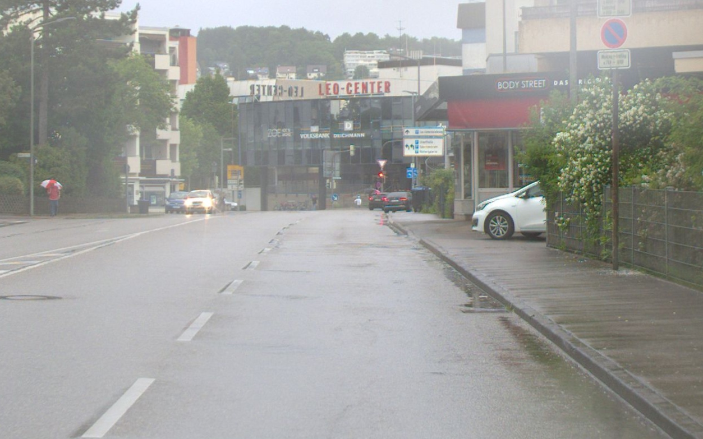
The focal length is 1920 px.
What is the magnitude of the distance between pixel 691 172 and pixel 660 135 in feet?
14.8

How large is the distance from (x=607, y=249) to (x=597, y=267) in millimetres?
3123

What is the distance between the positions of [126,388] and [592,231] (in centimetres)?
1932

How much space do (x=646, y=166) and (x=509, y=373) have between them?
14503 millimetres

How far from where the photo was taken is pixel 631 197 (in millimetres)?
25511

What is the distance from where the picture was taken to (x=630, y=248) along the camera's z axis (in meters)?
25.6

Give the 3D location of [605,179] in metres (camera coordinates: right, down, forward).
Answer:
(3.70, -0.59, 28.15)

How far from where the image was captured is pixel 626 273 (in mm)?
24488

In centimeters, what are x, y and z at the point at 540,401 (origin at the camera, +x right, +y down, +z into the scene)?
(124, 119, 1272)

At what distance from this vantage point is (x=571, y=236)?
3421cm

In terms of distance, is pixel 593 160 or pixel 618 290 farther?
pixel 593 160

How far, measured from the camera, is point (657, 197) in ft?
82.5

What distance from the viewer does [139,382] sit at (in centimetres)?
1298

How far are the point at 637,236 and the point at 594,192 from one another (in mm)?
3199

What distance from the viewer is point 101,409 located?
11454 mm

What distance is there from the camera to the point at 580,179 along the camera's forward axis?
30.1 meters

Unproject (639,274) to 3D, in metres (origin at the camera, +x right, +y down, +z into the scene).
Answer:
(3.64, 0.69, 24.49)

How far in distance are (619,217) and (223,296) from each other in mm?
8640

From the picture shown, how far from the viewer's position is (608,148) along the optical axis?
92.7ft
